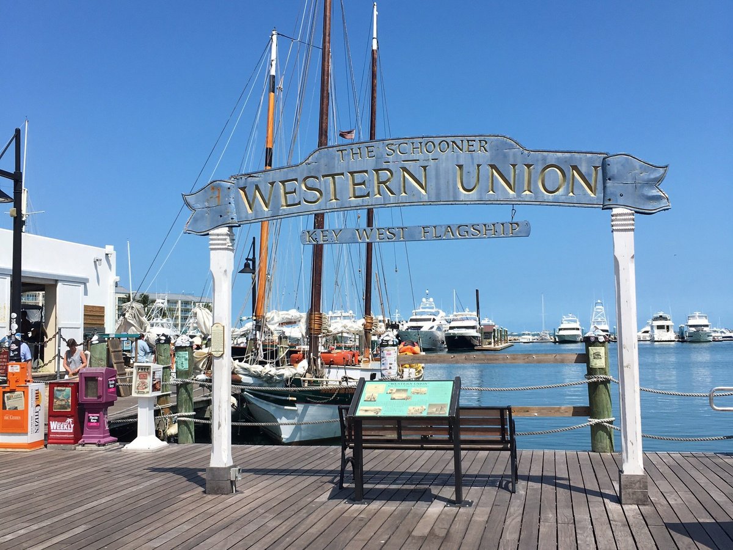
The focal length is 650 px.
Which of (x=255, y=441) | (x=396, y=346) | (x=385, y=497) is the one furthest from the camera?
(x=255, y=441)

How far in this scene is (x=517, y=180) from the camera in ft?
22.5

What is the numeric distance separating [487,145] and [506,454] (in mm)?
4285

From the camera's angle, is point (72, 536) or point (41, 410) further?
point (41, 410)

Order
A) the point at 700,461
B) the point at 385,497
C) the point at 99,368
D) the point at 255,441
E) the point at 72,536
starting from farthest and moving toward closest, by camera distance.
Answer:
the point at 255,441 > the point at 99,368 > the point at 700,461 > the point at 385,497 > the point at 72,536

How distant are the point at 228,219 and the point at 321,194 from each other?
43.3 inches

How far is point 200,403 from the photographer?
17.6m

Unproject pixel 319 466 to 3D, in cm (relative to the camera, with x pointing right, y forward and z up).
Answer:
(-61, 844, -247)

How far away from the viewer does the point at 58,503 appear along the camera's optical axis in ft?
22.4

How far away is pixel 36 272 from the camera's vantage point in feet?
70.0

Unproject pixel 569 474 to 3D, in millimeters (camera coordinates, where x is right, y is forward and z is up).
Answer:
(2341, 7543, -2299)

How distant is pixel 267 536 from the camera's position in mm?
5582

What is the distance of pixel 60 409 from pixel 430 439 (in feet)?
20.7

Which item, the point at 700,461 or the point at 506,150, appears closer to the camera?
the point at 506,150

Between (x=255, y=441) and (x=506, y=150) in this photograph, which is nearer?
(x=506, y=150)

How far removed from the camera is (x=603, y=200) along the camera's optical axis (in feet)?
21.7

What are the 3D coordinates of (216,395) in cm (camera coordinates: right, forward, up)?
(-166, 724, -134)

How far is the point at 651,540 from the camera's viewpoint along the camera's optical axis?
526 cm

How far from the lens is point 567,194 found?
22.1 feet

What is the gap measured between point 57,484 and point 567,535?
580 centimetres

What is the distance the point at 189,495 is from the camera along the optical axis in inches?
278

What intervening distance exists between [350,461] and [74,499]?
3.00m

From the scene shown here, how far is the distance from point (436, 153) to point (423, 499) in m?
3.61
